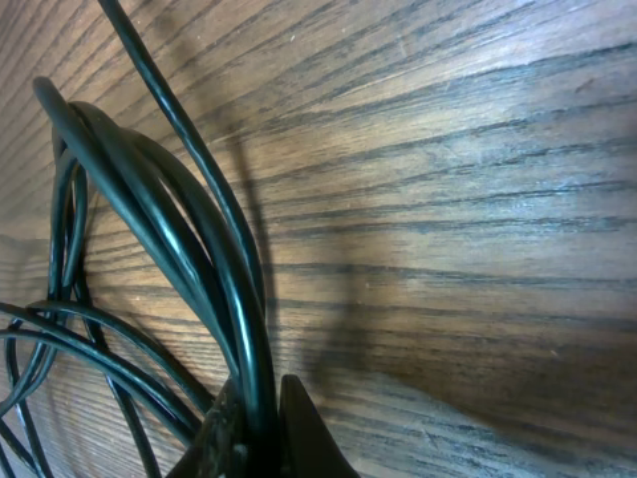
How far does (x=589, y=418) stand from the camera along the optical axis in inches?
3.13

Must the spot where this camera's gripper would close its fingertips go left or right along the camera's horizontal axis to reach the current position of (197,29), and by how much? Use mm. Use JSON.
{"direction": "left", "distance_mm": 23}

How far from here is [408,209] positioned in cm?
9.0

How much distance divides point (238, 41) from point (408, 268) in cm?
6.8

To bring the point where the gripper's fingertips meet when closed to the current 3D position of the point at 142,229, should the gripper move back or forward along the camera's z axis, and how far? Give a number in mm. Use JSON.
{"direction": "back", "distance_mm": 21}

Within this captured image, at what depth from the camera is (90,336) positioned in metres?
0.165

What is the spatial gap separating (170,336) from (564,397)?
11.4cm

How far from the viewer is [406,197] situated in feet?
0.293

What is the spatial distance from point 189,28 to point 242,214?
0.052m

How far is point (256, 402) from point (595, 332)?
0.058 metres

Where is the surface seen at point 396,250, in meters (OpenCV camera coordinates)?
(0.016, 0.002, 0.093)

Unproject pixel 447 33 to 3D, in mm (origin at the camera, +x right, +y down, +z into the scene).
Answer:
(23, -37, 79)

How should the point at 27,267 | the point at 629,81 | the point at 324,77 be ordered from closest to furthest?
the point at 629,81 → the point at 324,77 → the point at 27,267

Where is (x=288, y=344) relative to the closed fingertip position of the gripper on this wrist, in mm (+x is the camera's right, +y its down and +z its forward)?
(1, -6, 21)

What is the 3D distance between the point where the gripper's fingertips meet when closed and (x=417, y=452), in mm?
35

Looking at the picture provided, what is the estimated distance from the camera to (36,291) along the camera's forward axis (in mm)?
201

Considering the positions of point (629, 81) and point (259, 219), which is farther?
point (259, 219)

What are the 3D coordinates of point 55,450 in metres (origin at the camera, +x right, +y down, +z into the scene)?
(-0.150, 0.121, 0.230)

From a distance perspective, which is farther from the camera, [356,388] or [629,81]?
[356,388]

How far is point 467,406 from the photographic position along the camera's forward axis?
3.59 inches

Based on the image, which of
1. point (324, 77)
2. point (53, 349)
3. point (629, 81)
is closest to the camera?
point (629, 81)

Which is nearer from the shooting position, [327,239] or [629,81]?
[629,81]

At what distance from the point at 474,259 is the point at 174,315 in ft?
0.323

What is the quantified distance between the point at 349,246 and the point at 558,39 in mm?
53

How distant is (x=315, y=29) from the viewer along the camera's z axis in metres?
0.092

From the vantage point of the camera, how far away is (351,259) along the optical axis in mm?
99

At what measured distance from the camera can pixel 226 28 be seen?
0.345ft
